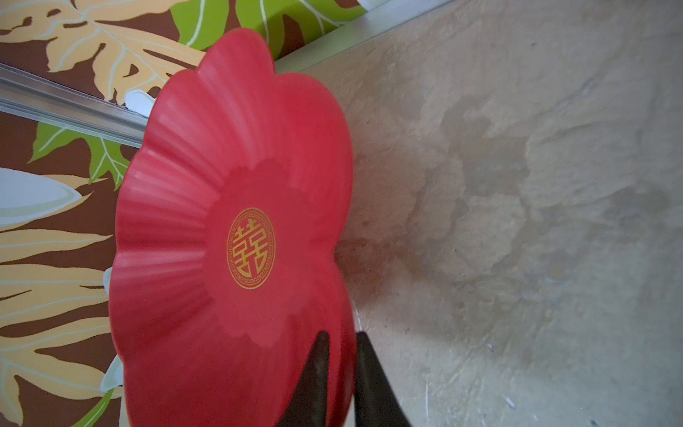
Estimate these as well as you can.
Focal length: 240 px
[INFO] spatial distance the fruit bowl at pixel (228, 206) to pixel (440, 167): 17.3 centimetres
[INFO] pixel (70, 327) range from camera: 30.4 centimetres
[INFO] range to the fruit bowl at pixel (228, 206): 20.9 centimetres
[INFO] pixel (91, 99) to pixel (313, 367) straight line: 42.3 centimetres
